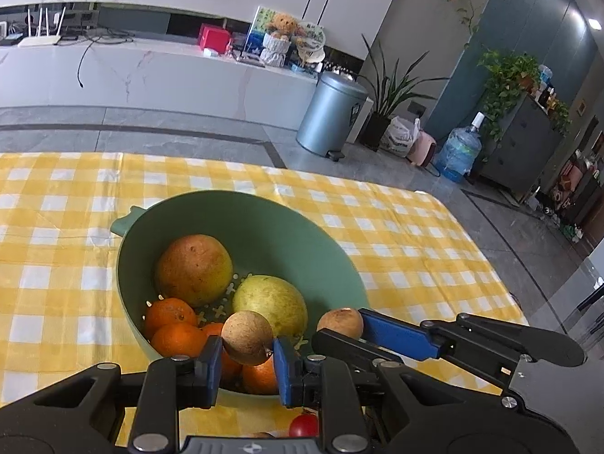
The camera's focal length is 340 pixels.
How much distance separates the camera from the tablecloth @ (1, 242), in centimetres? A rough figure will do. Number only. 28
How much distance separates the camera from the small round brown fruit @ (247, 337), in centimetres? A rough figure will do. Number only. 15
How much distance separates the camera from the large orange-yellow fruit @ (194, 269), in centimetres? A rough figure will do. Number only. 27
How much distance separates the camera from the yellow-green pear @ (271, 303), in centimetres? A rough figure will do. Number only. 26
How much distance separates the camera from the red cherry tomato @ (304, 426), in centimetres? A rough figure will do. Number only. 24
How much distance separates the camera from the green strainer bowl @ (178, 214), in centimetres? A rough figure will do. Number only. 29
